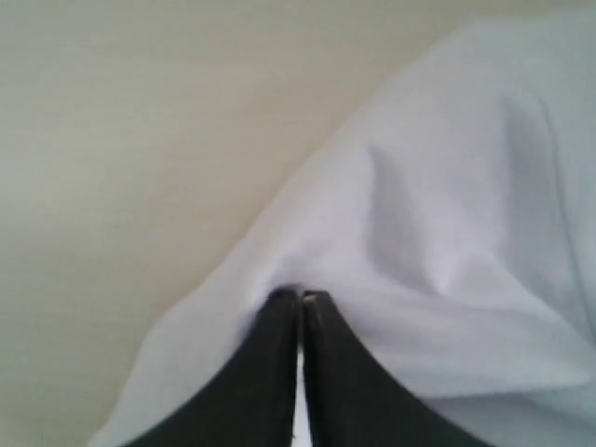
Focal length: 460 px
A string stretched from pixel <507, 73> to pixel <164, 383> would measure 0.138 m.
The distance from the camera to pixel <562, 390> is 0.126 m.
The camera depth at pixel <164, 383> is 0.137 m.
In camera coordinates, pixel <507, 73> has a depth of 0.139 m.
Pixel <529, 425> sits 0.128 m from the camera.
As the crow flies, pixel <191, 97> to pixel <562, 390> is 0.137 m.
